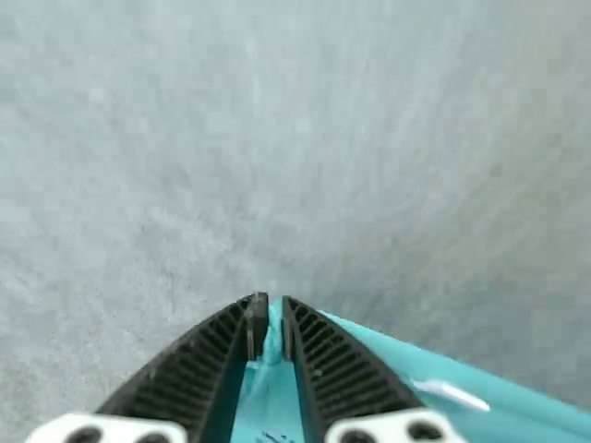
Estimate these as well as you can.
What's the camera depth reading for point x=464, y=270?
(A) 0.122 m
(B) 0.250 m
(B) 0.250 m
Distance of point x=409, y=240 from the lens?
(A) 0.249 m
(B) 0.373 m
(A) 0.249 m
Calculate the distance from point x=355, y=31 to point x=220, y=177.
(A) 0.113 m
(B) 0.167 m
(A) 0.113 m
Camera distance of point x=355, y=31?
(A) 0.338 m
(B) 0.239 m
(B) 0.239 m
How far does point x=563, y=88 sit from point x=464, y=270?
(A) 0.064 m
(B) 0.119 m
(B) 0.119 m
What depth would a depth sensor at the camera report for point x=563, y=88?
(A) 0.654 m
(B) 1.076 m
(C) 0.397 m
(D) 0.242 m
(D) 0.242 m
